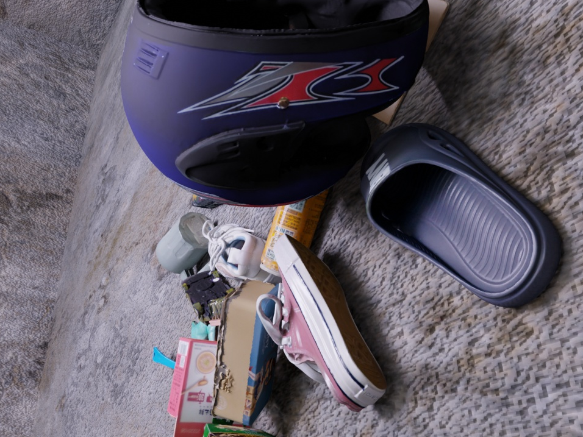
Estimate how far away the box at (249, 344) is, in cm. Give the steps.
Opposite edges: (253, 281), (241, 424)
True span across the line of sight ~ 18.0 cm
Span in the image = sqrt((253 - 241)**2 + (424 - 281)**2) = 144 px
Focal length ~ 560 px
Distance = focal length * true span / span in the image = 560 * 18.0 / 144 = 70.0 cm
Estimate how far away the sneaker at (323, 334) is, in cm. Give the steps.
Opposite edges: (275, 244), (374, 403)
True span across the line of sight ~ 21.0 cm
Span in the image = sqrt((374 - 275)**2 + (403 - 244)**2) = 187 px
Distance = focal length * true span / span in the image = 560 * 21.0 / 187 = 62.9 cm
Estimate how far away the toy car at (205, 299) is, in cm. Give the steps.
Opposite edges: (195, 273), (219, 319)
True span across the line of sight ~ 8.6 cm
Span in the image = sqrt((219 - 195)**2 + (319 - 273)**2) = 52 px
Distance = focal length * true span / span in the image = 560 * 8.6 / 52 = 92.6 cm
